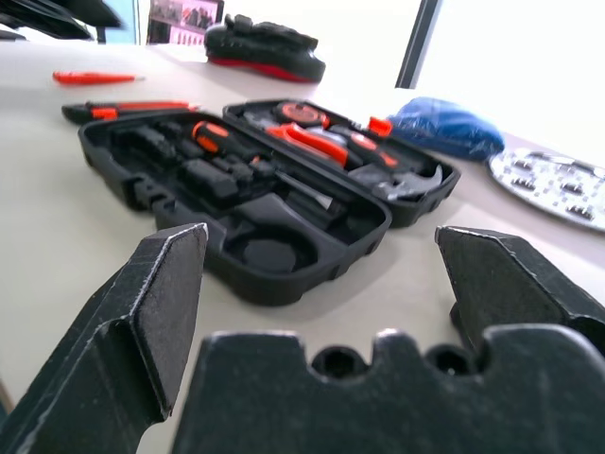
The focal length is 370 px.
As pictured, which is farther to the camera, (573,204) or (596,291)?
(573,204)

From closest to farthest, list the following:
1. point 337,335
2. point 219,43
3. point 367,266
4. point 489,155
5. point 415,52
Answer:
point 337,335, point 367,266, point 489,155, point 219,43, point 415,52

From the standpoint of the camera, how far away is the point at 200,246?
10.0 centimetres

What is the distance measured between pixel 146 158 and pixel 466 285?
0.290 metres

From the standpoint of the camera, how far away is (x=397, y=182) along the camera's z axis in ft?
1.104

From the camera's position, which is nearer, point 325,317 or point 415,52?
point 325,317

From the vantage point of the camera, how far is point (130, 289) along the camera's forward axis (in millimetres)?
63

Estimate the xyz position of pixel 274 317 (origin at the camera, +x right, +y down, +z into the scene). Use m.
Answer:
(-0.012, 0.049, 0.201)

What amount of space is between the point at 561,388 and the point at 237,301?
175 millimetres

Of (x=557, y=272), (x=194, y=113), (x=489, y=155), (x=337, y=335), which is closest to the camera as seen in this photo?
(x=557, y=272)

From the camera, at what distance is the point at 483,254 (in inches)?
3.16

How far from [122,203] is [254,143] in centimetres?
13.2

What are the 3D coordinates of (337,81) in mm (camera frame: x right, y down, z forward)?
(86, -307, 789)

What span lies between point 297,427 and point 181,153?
31.1cm

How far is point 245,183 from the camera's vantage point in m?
0.293

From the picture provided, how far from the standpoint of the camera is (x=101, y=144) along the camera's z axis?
306 mm

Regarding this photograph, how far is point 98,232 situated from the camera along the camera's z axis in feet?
0.789

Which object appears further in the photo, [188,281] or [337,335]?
[337,335]

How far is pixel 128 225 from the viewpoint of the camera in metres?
0.252

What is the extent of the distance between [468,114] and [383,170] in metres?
0.246

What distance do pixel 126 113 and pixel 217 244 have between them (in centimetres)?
22.7

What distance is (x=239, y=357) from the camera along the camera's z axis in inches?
1.98

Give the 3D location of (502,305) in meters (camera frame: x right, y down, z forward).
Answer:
(0.040, 0.016, 0.072)
